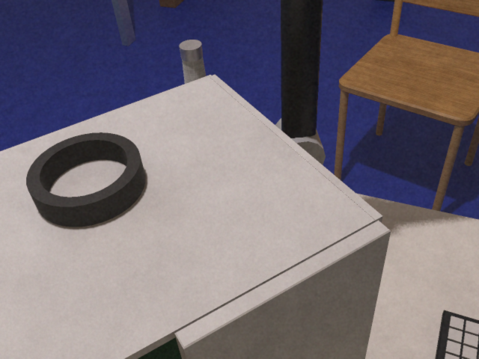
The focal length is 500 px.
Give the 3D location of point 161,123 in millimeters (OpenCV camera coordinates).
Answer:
(-81, -58, 518)

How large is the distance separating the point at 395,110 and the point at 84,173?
6.694ft

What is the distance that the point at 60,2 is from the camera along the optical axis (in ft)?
11.535

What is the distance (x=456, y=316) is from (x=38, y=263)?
53.5 cm

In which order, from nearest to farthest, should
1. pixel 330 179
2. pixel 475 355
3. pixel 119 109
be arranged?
pixel 330 179 < pixel 119 109 < pixel 475 355

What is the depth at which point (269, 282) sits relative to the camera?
1.186 ft

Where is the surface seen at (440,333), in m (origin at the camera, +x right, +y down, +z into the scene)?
(0.261, 0.200, 0.648)

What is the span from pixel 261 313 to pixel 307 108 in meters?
0.351

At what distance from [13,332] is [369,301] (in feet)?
0.955

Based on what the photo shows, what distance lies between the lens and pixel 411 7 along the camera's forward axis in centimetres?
307.8

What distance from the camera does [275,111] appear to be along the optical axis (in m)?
2.346

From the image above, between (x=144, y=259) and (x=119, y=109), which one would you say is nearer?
(x=144, y=259)

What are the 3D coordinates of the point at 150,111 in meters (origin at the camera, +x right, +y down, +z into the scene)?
(-0.095, -0.073, 0.536)

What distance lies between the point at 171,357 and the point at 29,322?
306 millimetres

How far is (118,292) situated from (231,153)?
0.173m

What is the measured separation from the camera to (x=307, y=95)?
0.630m

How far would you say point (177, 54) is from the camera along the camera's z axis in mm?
2826

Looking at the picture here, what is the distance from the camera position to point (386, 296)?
2.326 ft

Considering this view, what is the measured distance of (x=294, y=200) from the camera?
42.2cm

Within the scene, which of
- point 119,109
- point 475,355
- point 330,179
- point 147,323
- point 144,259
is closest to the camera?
point 147,323

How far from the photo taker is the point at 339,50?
2738 millimetres

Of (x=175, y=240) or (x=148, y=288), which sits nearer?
(x=148, y=288)
